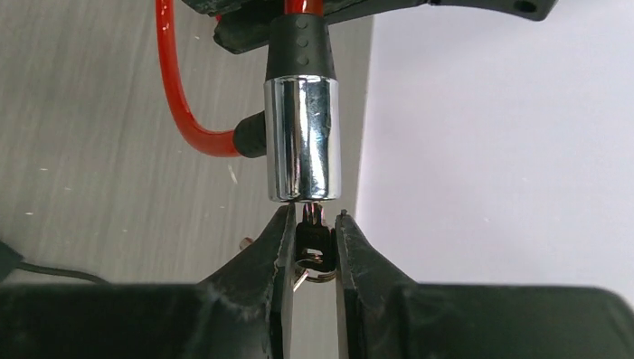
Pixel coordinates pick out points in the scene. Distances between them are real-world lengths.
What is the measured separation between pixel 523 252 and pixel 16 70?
0.659 metres

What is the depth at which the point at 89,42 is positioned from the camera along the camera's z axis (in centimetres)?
33.5

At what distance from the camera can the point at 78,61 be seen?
0.326 meters

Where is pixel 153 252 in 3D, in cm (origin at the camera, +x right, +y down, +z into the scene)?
(-16.0, 7.1, 38.5)

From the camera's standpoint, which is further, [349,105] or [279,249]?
[349,105]

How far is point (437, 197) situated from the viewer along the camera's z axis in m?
0.692

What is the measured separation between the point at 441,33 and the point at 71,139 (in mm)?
664

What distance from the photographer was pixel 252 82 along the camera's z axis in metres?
0.504

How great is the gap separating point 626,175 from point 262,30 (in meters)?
0.626

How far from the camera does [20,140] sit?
11.54 inches

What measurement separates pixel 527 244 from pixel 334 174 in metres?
0.588

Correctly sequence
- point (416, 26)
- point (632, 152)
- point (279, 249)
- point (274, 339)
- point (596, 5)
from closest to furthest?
point (274, 339) < point (279, 249) < point (632, 152) < point (596, 5) < point (416, 26)

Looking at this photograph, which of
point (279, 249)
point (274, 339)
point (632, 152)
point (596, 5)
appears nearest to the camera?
point (274, 339)

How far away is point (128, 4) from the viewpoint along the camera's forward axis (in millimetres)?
363

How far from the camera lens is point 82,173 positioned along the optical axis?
33.0 centimetres

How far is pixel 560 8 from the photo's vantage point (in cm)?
64.1

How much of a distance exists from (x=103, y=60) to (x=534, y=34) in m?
0.659

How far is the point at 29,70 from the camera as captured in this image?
0.975ft

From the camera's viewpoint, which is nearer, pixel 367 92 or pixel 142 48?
pixel 142 48

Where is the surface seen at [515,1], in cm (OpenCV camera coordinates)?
(6.5, -5.9, 12.6)

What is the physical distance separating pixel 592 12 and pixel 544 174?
0.278 meters

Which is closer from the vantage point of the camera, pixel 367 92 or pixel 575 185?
pixel 575 185

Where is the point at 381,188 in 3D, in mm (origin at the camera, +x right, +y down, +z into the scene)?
(124, 17, 752)
